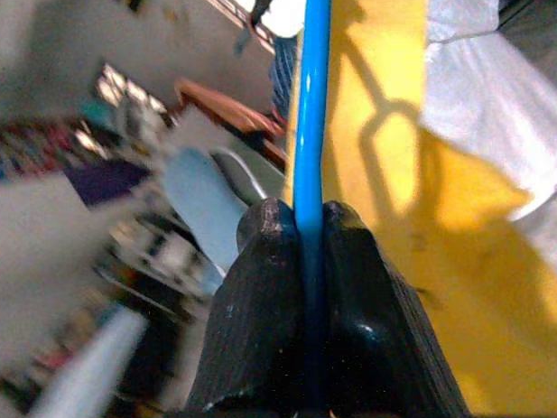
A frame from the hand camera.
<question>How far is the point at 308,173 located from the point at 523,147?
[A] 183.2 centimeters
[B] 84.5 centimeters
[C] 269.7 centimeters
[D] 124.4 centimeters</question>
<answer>B</answer>
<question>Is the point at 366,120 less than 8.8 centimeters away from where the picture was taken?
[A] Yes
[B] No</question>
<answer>B</answer>
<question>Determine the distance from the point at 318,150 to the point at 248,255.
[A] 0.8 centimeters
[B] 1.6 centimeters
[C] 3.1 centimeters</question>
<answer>C</answer>
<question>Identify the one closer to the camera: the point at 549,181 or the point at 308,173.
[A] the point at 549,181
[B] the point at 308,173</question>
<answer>B</answer>
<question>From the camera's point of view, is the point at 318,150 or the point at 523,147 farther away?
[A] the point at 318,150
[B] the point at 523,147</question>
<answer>B</answer>
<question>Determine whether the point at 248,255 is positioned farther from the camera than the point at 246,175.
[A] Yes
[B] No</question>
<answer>B</answer>
